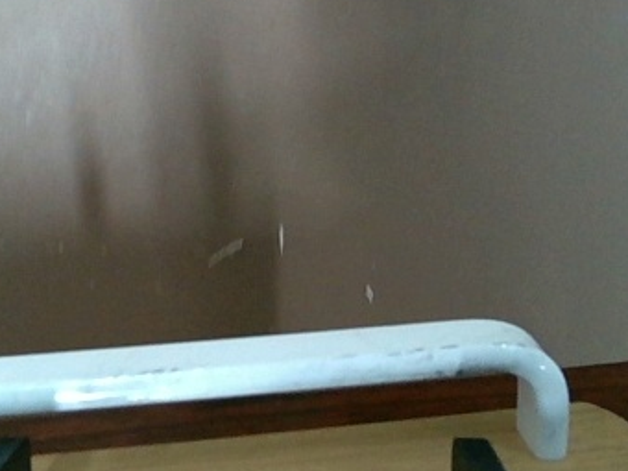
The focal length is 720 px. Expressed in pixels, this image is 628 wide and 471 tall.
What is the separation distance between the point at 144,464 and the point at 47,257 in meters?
0.144

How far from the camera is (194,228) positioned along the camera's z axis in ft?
0.967

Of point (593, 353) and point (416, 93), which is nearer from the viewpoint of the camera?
point (416, 93)

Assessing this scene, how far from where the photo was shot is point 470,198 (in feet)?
1.003

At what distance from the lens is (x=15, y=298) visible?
0.296m

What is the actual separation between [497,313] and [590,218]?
0.058 meters

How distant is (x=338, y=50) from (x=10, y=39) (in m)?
0.124

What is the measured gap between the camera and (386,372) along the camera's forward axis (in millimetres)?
158

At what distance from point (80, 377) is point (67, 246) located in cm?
15.2

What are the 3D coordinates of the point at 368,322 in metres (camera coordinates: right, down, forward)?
(0.024, 0.038, 0.323)

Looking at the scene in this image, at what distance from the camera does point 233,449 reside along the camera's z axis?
7.02 inches

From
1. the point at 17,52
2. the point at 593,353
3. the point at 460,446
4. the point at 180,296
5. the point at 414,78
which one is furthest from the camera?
the point at 593,353

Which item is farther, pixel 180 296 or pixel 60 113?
pixel 180 296

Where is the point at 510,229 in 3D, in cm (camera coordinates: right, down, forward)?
(8.5, -0.3, 31.4)

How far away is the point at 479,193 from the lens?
30.5 cm

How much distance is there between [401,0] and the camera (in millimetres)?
270

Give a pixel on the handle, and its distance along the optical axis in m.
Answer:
[176, 374], 0.151 m

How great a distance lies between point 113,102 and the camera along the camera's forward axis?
0.887ft
